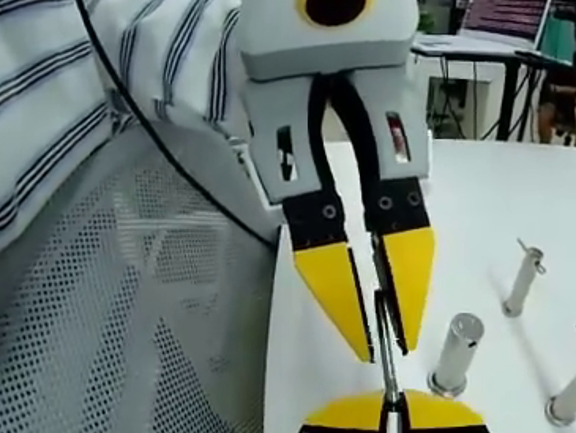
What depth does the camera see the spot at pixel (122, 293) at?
roughly 0.194 metres
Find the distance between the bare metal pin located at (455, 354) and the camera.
roughly 0.155 metres
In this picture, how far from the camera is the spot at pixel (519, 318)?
roughly 0.211 metres
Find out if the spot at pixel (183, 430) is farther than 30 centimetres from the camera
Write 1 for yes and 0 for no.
0
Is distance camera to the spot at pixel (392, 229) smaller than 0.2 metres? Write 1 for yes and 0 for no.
1
